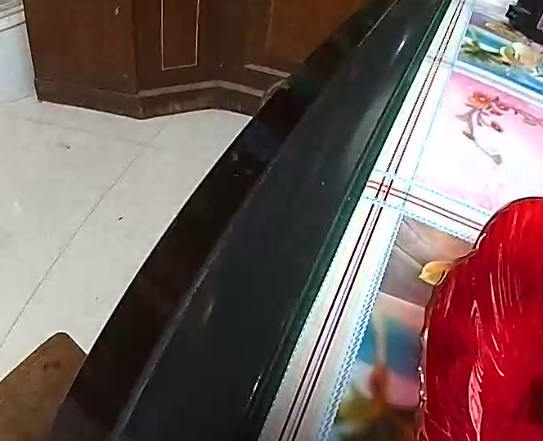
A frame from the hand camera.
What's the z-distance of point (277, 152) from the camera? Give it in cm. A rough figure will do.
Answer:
23 cm
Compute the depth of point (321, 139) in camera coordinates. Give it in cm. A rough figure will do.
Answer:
24 cm
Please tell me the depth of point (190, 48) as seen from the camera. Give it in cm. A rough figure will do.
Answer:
138 cm
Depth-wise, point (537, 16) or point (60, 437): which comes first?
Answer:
point (60, 437)
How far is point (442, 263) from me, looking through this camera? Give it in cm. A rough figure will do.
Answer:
19 cm
